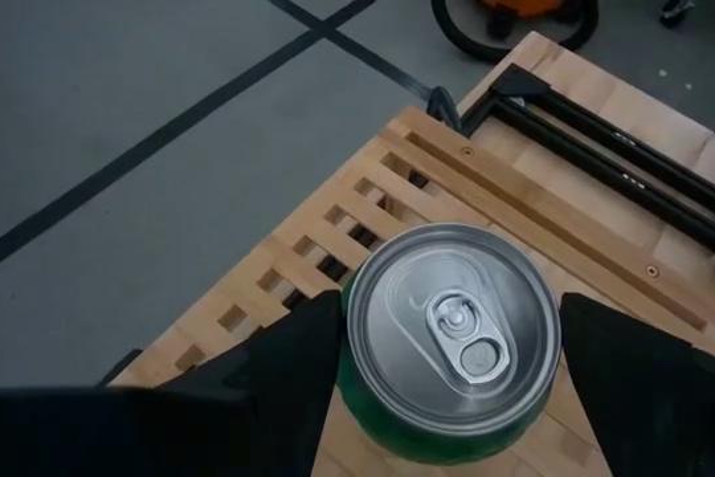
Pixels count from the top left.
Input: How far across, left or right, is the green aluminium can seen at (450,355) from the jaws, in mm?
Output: left: 3
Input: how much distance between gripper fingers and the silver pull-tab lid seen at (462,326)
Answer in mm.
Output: 6
